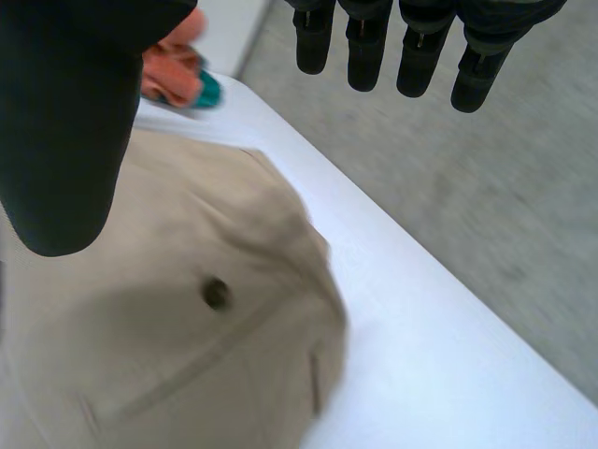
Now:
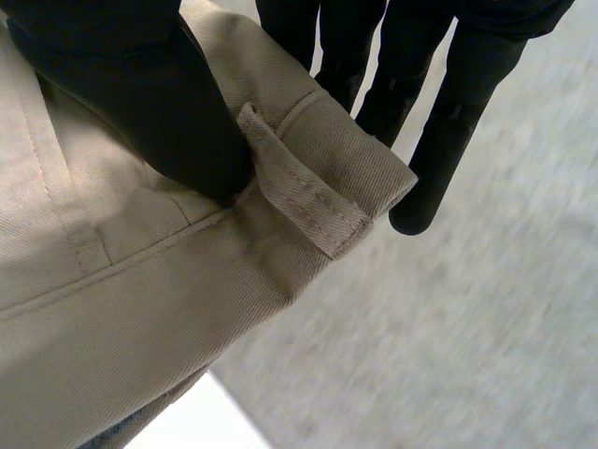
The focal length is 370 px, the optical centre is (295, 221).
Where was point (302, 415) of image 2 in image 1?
[506, 263]
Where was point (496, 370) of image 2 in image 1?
out of view
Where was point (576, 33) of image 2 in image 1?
out of view
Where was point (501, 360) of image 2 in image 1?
out of view
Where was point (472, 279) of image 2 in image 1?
out of view
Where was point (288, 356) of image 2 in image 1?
[488, 208]
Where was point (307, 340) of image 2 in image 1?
[512, 190]
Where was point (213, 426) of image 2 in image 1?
[420, 268]
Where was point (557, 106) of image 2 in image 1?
out of view
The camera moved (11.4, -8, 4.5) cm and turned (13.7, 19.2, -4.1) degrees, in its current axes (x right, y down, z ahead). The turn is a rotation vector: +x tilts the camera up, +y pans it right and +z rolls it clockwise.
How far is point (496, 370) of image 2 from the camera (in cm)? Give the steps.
In image 1: out of view, so can't triangulate
Depth by eye ~ 50.2 cm
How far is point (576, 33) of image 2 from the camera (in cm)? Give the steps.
In image 1: out of view, so can't triangulate
Depth by eye ~ 50.3 cm
